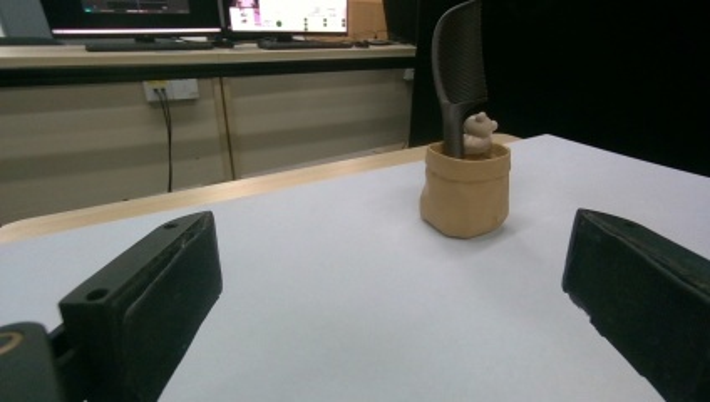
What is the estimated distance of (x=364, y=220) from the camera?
14.45 inches

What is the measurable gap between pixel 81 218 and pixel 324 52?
4.018 feet

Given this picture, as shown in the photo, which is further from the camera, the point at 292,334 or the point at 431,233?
the point at 431,233

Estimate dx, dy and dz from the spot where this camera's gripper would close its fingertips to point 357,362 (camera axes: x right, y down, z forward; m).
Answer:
(-0.008, 0.088, 0.100)

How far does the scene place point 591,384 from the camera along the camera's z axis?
204 mm

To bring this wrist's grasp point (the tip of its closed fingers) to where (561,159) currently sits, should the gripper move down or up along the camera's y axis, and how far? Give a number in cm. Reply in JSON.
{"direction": "up", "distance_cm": 6.9}

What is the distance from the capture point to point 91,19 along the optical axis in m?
1.338

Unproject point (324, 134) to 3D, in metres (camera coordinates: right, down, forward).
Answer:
(-0.146, -0.306, 1.679)

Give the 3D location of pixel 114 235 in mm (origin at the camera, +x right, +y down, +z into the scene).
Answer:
(-219, 31, 328)

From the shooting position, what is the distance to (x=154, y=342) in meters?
0.065

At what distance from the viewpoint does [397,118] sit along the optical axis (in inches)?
73.49

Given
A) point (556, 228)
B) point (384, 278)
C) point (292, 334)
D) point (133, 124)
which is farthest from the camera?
point (133, 124)

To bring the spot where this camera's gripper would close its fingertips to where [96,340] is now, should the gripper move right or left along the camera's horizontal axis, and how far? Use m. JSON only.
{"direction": "left", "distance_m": 0.050}

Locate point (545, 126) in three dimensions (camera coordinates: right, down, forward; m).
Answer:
(0.606, -0.239, 1.158)

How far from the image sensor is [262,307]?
0.253 meters

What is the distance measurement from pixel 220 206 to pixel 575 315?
13.08 inches

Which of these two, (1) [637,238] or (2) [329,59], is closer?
(1) [637,238]

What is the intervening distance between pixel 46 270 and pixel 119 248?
50 millimetres

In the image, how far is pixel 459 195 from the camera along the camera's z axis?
0.316 meters

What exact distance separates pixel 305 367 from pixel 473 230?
0.194 m

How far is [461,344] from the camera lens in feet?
0.750

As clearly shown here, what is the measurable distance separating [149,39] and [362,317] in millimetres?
1646

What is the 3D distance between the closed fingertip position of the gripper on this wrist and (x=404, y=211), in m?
0.273

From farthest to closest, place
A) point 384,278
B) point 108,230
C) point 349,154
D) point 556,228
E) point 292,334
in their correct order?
point 349,154 → point 556,228 → point 108,230 → point 384,278 → point 292,334

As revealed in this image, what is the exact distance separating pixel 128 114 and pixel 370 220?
119.5 cm

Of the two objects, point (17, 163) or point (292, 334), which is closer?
point (292, 334)

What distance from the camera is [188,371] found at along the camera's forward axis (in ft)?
0.675
